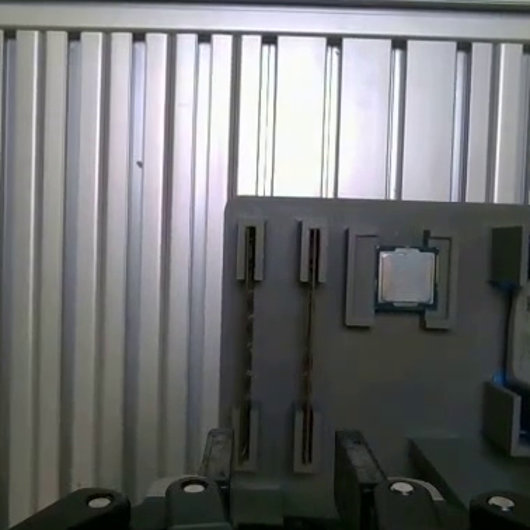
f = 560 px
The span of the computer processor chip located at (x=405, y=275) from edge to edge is 33 millimeters.
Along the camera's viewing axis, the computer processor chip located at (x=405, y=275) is 320 millimeters out.
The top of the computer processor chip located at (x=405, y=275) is 20 millimeters above the table.
